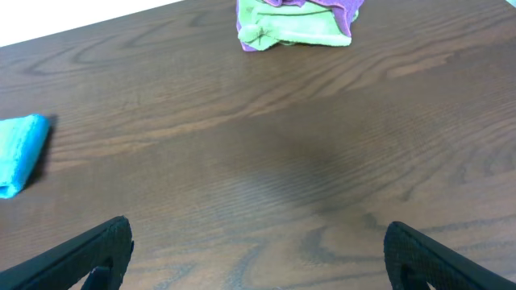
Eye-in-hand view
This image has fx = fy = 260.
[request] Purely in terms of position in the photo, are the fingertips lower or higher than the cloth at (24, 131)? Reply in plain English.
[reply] In the photo, the fingertips appear lower than the cloth at (24, 131).
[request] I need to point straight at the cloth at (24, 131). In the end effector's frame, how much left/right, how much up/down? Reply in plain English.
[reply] You'd move 33.6 cm to the left and 6.8 cm down.
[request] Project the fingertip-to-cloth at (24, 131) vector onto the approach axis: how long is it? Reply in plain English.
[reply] Around 27.3 cm forward.
